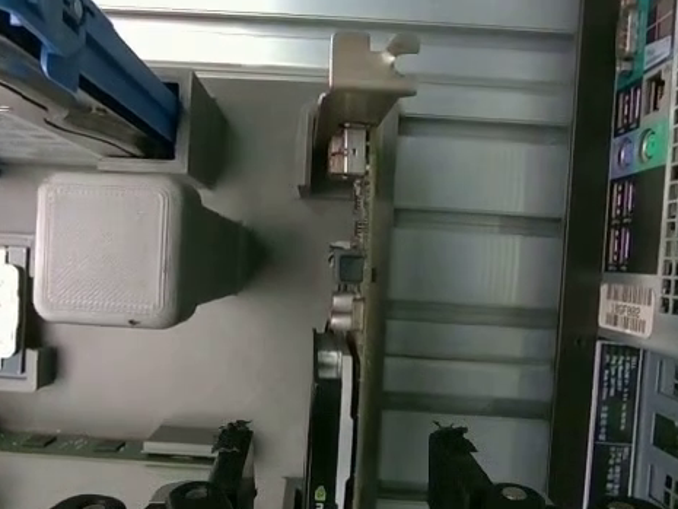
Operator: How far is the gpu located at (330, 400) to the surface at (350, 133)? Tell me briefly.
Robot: Roughly 3.1 inches in a straight line.
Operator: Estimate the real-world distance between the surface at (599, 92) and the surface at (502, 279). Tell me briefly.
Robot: Somewhere around 3.3 inches.
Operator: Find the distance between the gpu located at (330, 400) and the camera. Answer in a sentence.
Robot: It's roughly 6.6 inches from the lens.
